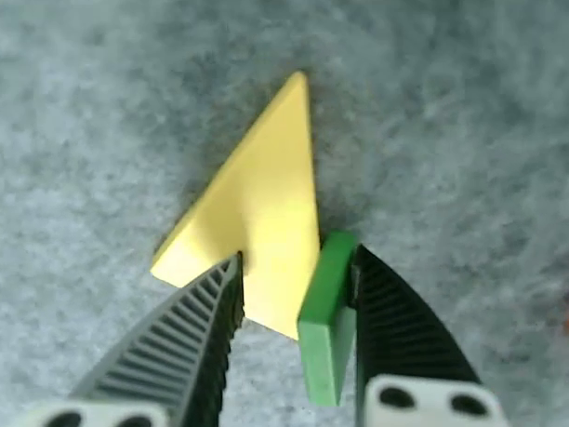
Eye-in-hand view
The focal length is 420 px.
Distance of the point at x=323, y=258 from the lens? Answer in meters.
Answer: 0.112 meters
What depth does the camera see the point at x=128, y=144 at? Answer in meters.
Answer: 0.096 meters
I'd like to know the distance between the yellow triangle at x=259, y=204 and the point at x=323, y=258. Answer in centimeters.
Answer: 2.2 centimeters
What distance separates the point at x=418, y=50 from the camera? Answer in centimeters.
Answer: 8.9 centimeters
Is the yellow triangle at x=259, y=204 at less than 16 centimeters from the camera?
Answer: Yes
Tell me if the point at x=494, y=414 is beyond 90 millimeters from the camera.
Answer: No
